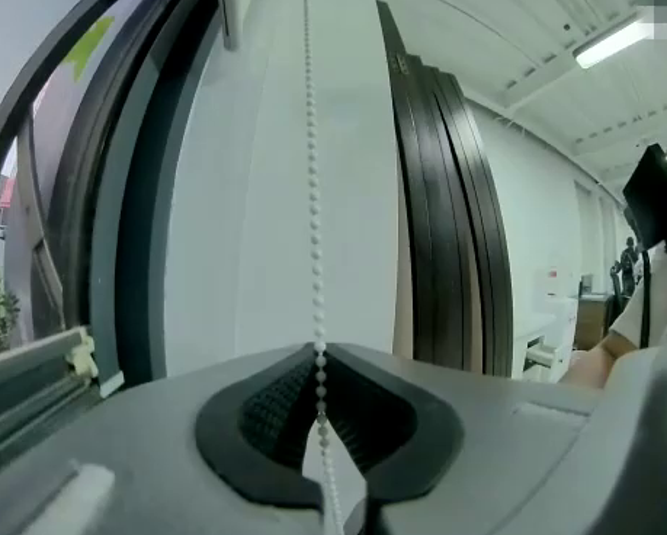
1. Work out how far the spot at (131, 224) is from the camera's viewpoint. Use a full sentence.
As far as I can tell, the spot at (131, 224) is 0.143 m from the camera.
2. Who's closer to the camera, the pale wall at pixel (249, 234) or the spot at (332, 372)? Use a full sentence.
Of the pale wall at pixel (249, 234) and the spot at (332, 372), nearest the camera position is the spot at (332, 372).
3. Which is the more faraway one, the spot at (369, 252) or the spot at (433, 316)? Use a full sentence.
When the spot at (369, 252) and the spot at (433, 316) are compared by camera distance, the farther is the spot at (433, 316).
4. Please verify whether the lens is less than 0.3 m from the spot at (173, 134). Reply YES or NO.
YES
